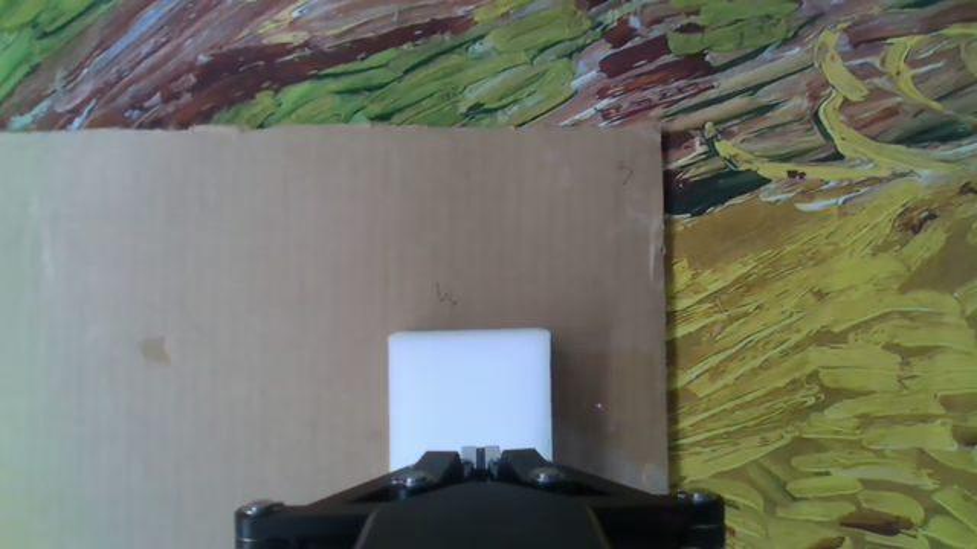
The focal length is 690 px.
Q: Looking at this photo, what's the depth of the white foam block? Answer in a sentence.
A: Relative to the camera, the white foam block sits at a depth of 289 millimeters.
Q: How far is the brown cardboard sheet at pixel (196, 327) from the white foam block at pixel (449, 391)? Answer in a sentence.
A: The estimated distance from the white foam block at pixel (449, 391) to the brown cardboard sheet at pixel (196, 327) is 128 millimeters.
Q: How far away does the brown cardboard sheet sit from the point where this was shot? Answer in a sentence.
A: The camera is separated from the brown cardboard sheet by 324 millimeters.
